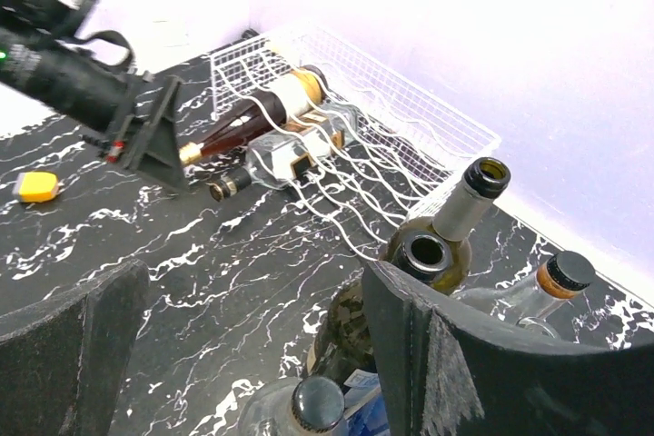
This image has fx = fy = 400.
1. A rope from the camera is just long enough to reach the black cap at (317, 394). Would it reach the dark bottle at (341, 361) too?
[1] yes [2] no
[2]
2. With +z pointing forward from the camera, does the dark bottle at (341, 361) have the lesser z coordinate compared with the black cap at (317, 394)?
[1] yes [2] no
[2]
